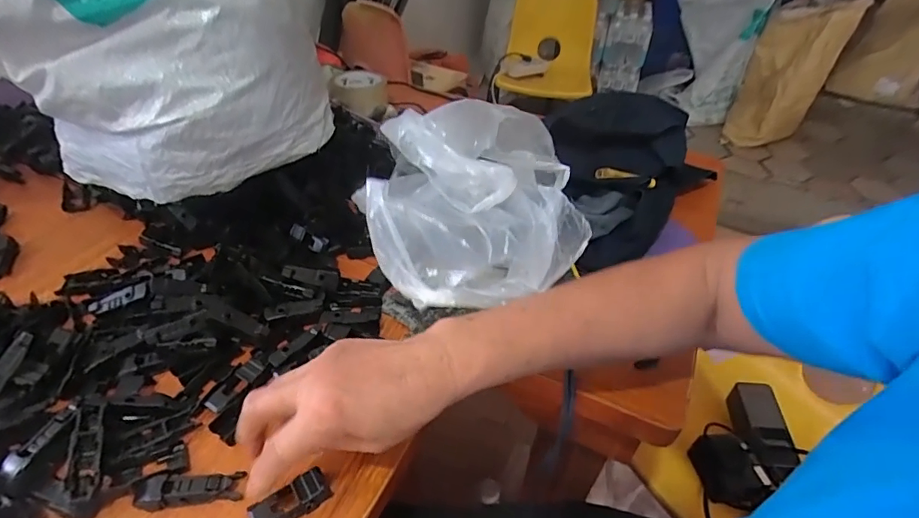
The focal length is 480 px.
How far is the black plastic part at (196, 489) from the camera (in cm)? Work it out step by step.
Opposite edges: (133, 493), (244, 479)
Real size ~ 8.1 cm
Size in pixels = sqrt((244 - 133)**2 + (493 - 479)**2) = 112 px
Distance from the camera = focal length * real size / size in pixels = 480 * 8.1 / 112 = 34.7 cm
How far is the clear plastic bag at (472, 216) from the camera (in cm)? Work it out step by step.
Opposite edges: (367, 225), (590, 225)
Real size ~ 18.3 cm
Size in pixels = 590 - 367 = 223 px
Distance from the camera = focal length * real size / size in pixels = 480 * 18.3 / 223 = 39.4 cm
